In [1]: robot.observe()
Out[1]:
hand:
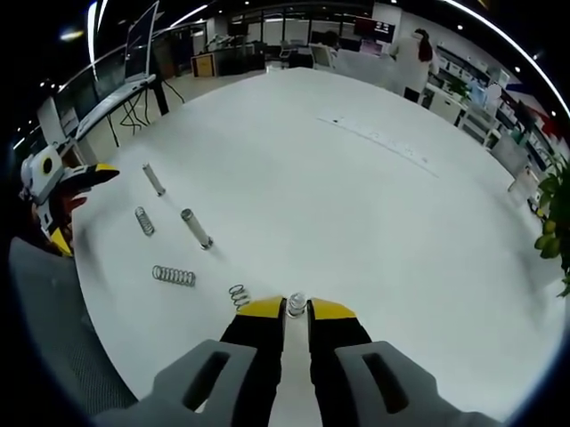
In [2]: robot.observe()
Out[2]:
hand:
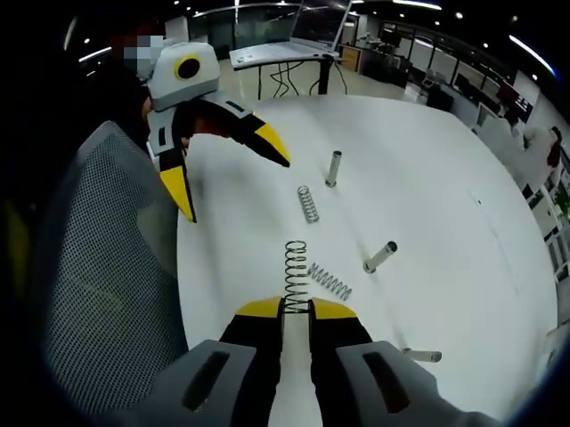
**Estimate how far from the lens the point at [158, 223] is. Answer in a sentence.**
The z-distance from the camera to the point at [158, 223] is 22.5 centimetres.

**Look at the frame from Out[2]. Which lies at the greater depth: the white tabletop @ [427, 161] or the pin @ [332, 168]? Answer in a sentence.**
Between the white tabletop @ [427, 161] and the pin @ [332, 168], the one lying at greater depth is the white tabletop.

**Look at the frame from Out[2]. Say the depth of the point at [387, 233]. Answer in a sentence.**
The distance between the lens and the point at [387, 233] is 22.7 centimetres.

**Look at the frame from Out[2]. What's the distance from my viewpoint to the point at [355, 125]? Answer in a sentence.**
The estimated depth of the point at [355, 125] from the camera is 38.0 centimetres.

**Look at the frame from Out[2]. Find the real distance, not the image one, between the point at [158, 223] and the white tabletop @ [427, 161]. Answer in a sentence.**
Taking depth into account, the point at [158, 223] and the white tabletop @ [427, 161] are 52.0 centimetres apart.

